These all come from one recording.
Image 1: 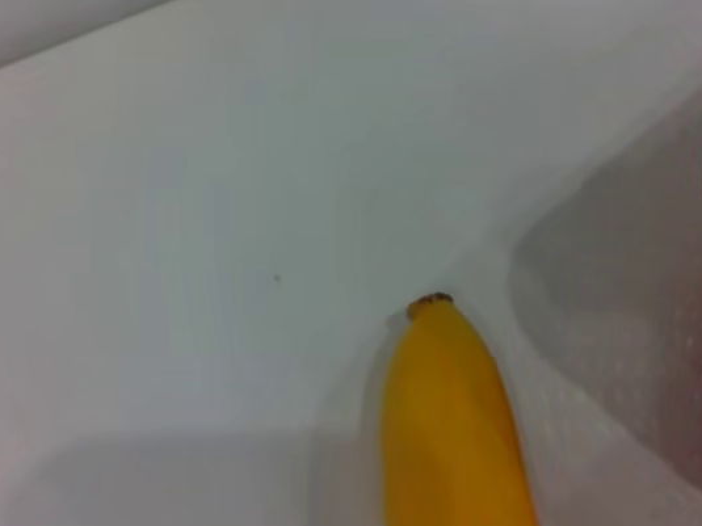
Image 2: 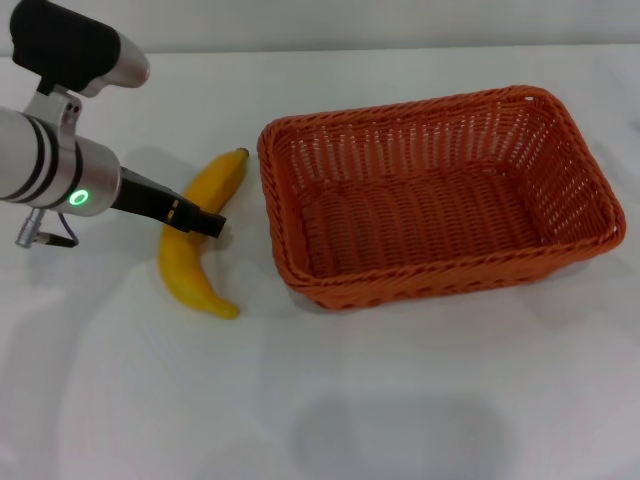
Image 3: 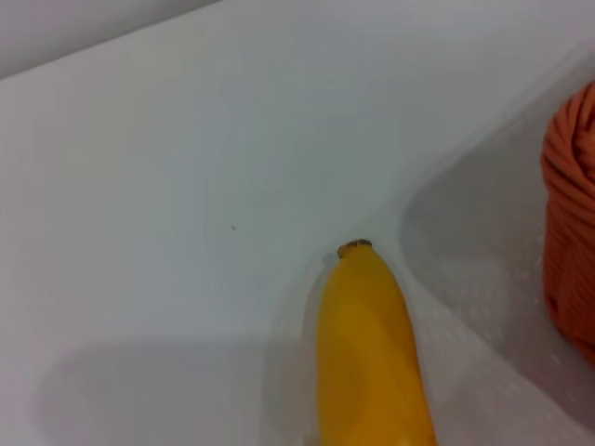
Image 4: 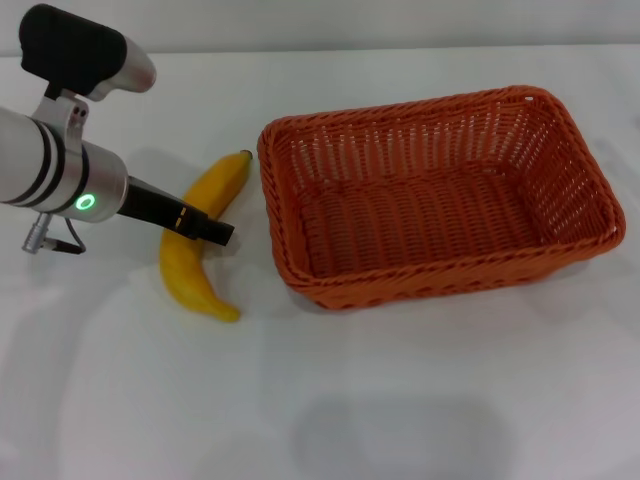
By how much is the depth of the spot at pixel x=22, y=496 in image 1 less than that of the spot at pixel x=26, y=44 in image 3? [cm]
9.4 cm
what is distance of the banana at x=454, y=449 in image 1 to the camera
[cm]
20.3 cm
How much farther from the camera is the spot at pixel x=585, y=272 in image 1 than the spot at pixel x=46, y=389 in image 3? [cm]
5.7 cm
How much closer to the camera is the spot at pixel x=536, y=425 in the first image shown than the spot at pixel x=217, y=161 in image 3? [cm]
3.9 cm
